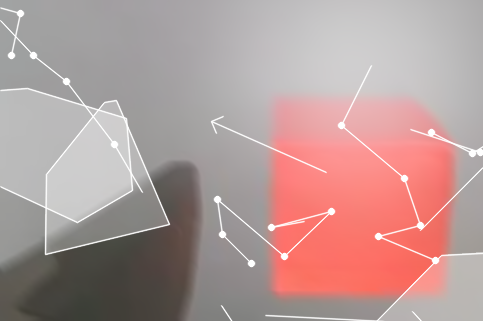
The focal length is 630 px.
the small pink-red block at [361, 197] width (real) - 3.0 cm
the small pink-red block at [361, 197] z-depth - 10.4 cm
